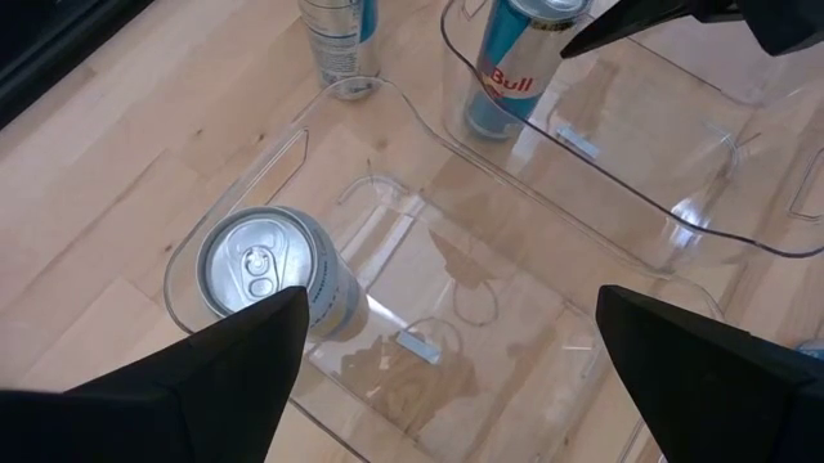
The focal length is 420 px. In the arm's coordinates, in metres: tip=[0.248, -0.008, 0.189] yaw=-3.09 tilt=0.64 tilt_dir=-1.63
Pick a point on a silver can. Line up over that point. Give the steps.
Silver can: pixel (268, 273)
Spot straight below the gripper: (407, 340)
Offset right in the image ≈ -0.072 m
Offset up in the image ≈ 0.025 m
Image right, in the arm's axes = (cos(yaw), sin(yaw)) = (cos(-3.09), sin(-3.09)) = (-0.999, -0.052)
Image up, in the arm's axes = (-sin(yaw), cos(yaw)) = (0.052, -0.999)
Move = offset right × image right + offset up × image up = -0.072 × (-0.999, -0.052) + 0.025 × (0.052, -0.999) = (0.073, -0.021) m
Goal = tip + move = (0.248, -0.008) + (0.073, -0.021) = (0.321, -0.029) m
Distance to move = √(0.073² + (-0.021)²) = 0.076 m
Lined up before moving (within 0.02 m)? 0.076 ≥ 0.02, so no
